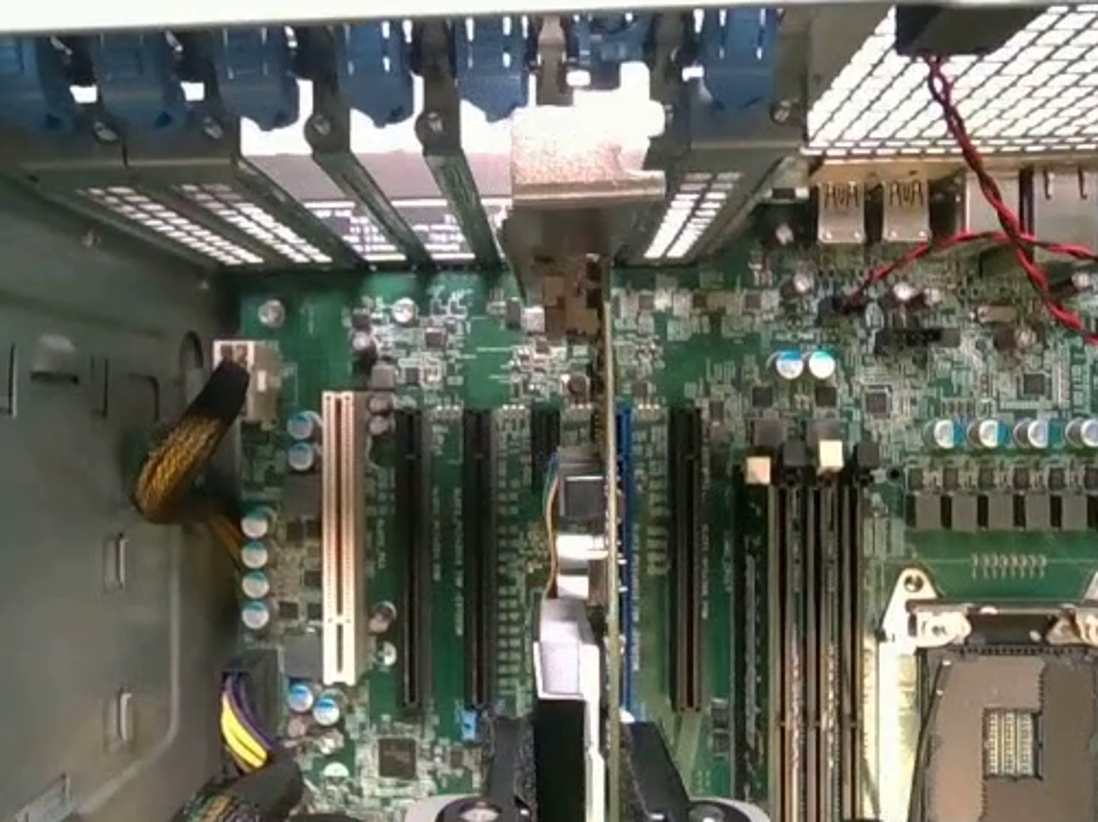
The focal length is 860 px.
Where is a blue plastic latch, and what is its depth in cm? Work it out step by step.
Location: (377, 73)
Edges: (341, 80), (410, 68)
Size in the image = sqrt((410 - 341)**2 + (80 - 68)**2) = 70 px
Real size ~ 1.2 cm
Distance = focal length * real size / size in the image = 860 * 1.2 / 70 = 14.7 cm
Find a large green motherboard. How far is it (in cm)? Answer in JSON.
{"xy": [856, 368], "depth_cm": 25.7}
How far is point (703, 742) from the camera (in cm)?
25.7
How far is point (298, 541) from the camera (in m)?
0.265
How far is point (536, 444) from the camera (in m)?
0.256
